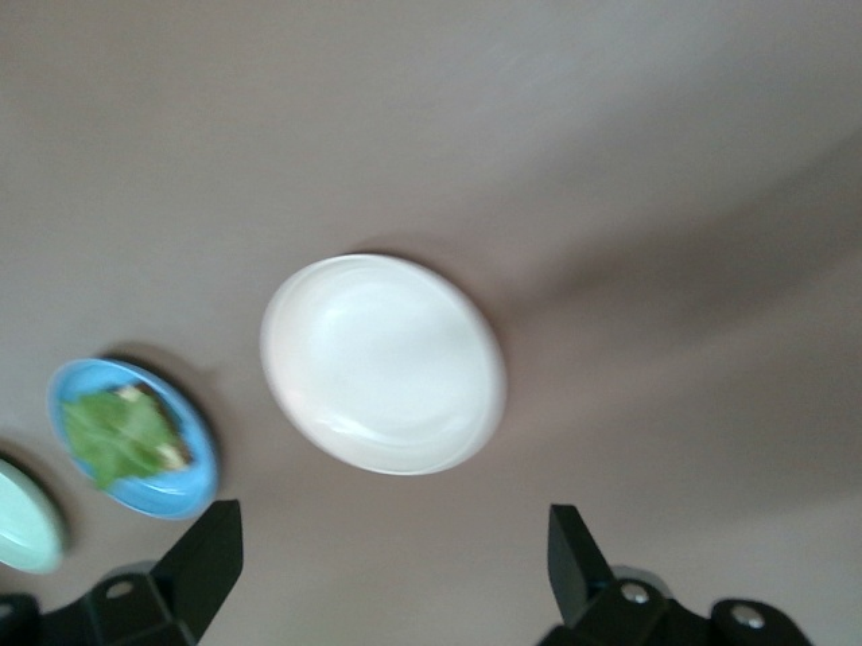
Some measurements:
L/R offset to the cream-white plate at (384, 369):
left: 3 cm
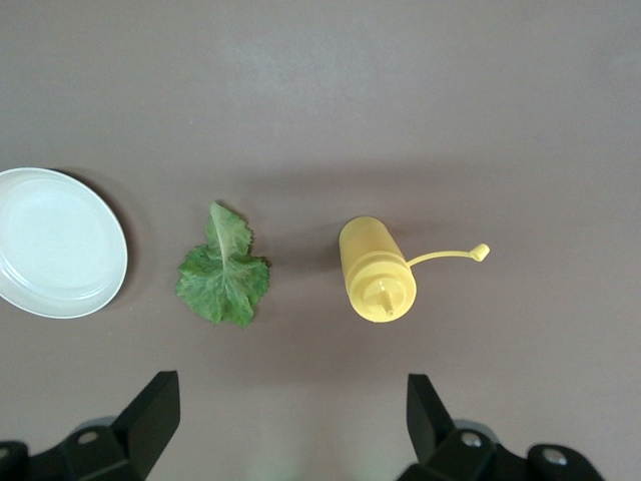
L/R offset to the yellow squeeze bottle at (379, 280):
right: 6 cm
